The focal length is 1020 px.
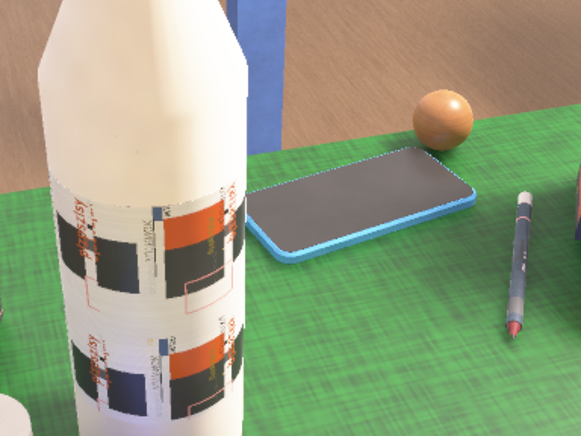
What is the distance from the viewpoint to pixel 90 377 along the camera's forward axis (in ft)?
1.379

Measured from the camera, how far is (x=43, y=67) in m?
0.357

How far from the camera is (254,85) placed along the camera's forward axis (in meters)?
1.916

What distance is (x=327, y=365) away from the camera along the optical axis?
51.5cm

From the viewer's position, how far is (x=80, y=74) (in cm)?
34.0

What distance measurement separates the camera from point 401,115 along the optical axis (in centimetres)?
263.0

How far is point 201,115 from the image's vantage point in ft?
1.142
